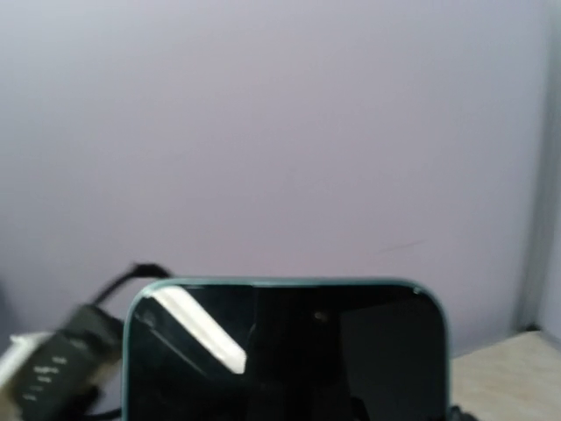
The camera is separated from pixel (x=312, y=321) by 9 centimetres.
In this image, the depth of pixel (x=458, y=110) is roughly 56 centimetres.
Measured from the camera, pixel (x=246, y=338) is 9 centimetres away.
